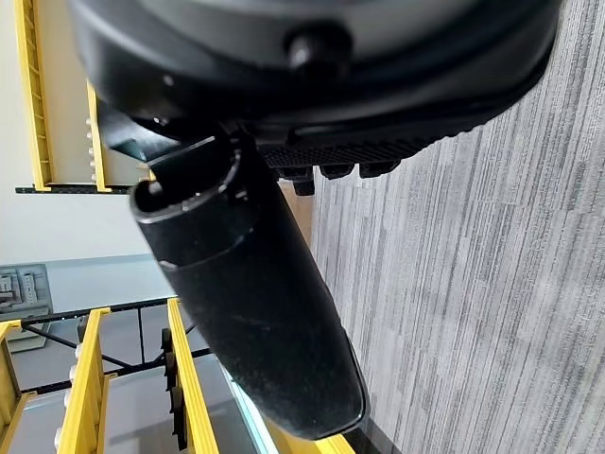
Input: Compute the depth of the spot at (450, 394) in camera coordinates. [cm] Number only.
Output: 72.8
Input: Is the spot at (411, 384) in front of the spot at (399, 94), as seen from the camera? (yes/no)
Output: No
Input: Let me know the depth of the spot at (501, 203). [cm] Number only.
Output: 59.5
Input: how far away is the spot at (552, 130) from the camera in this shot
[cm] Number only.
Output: 51.0
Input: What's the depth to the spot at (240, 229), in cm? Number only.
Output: 6.2
